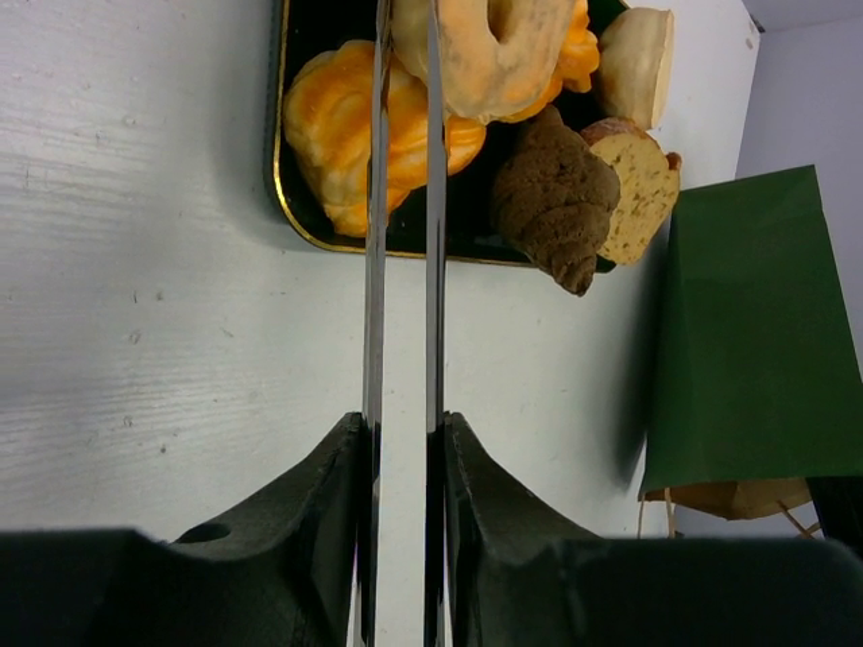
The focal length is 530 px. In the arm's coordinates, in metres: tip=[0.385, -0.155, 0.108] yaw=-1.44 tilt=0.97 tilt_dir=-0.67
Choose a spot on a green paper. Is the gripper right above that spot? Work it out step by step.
Green paper: at (759, 387)
Where the gripper would land: (239, 348)
Gap right in the picture ≈ 0.357 m
Gap up in the picture ≈ -0.077 m
Picture right, in the arm's axes = (cos(yaw), sin(yaw)) = (cos(-1.44), sin(-1.44)) = (0.130, -0.991)
Picture up, in the arm's axes = (-sin(yaw), cos(yaw)) = (0.991, 0.130)
Move = gap right * picture right + gap up * picture up = 0.357 * (0.130, -0.991) + (-0.077) * (0.991, 0.130) = (-0.030, -0.364) m
Goal = tip + move = (0.385, -0.155) + (-0.030, -0.364) = (0.355, -0.519) m
Distance to move = sqrt((-0.030)^2 + (-0.364)^2) = 0.365 m
Lined up (within 0.02 m)? 0.365 >= 0.02, so no
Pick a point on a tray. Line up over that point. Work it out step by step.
Tray: at (310, 27)
Where the gripper would land: (239, 348)
Gap right in the picture ≈ 0.035 m
Gap up in the picture ≈ 0.126 m
Picture right, in the arm's axes = (cos(yaw), sin(yaw)) = (cos(-1.44), sin(-1.44)) = (0.130, -0.991)
Picture up, in the arm's axes = (-sin(yaw), cos(yaw)) = (0.991, 0.130)
Move = gap right * picture right + gap up * picture up = 0.035 * (0.130, -0.991) + 0.126 * (0.991, 0.130) = (0.129, -0.018) m
Goal = tip + move = (0.385, -0.155) + (0.129, -0.018) = (0.514, -0.173) m
Distance to move = sqrt(0.129^2 + (-0.018)^2) = 0.130 m
Lined up to begin with (within 0.02 m)? 0.130 >= 0.02, so no
